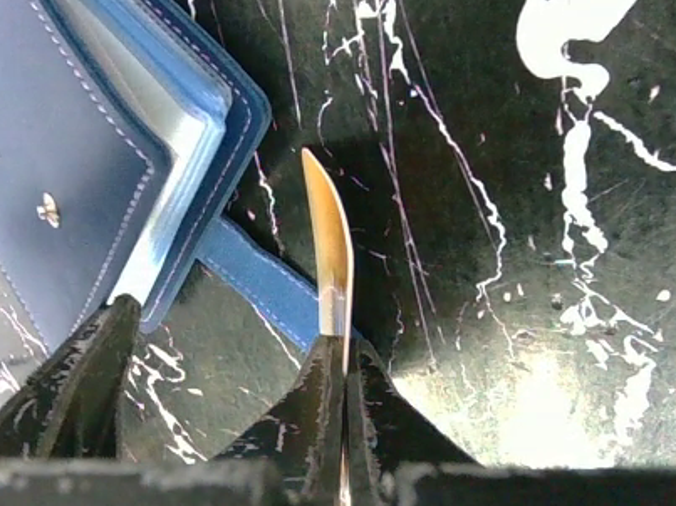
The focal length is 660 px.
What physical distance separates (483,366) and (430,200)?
44mm

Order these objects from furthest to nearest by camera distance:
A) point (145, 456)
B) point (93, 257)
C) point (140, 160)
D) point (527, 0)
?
point (145, 456) > point (93, 257) > point (140, 160) > point (527, 0)

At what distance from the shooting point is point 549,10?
10.9 cm

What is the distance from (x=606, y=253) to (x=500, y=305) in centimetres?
2.8

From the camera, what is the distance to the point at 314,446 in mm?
86

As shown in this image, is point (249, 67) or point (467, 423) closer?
point (249, 67)

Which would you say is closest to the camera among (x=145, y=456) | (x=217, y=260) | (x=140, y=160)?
(x=140, y=160)

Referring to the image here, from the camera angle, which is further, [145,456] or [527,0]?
[145,456]

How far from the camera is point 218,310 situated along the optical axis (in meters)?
0.202

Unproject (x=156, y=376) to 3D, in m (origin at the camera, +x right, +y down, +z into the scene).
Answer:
(-0.067, 0.046, 0.245)

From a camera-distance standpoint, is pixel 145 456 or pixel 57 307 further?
pixel 145 456

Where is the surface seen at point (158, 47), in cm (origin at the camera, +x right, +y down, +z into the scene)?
(-3.7, -4.2, 13.7)

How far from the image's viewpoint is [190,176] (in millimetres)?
140

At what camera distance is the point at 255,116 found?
142mm

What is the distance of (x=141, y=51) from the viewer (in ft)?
0.448

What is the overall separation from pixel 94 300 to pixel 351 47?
0.092m

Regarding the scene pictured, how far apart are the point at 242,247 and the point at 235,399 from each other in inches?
2.82

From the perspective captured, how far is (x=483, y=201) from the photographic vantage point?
13.4 centimetres

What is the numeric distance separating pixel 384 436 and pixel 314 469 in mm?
16

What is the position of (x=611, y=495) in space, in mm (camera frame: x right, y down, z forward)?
(14, 13, 33)

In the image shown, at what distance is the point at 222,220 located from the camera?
0.579ft

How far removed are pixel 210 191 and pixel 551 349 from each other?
0.276 feet

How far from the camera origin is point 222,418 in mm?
236
